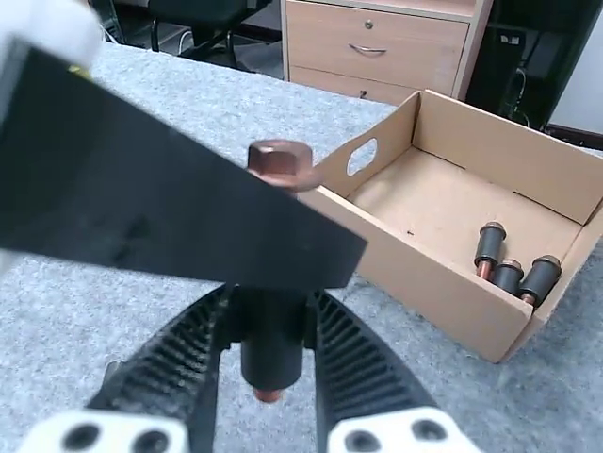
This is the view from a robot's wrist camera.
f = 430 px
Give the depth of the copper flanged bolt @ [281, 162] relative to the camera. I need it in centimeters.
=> 10.5
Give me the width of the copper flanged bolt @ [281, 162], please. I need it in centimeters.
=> 1.6
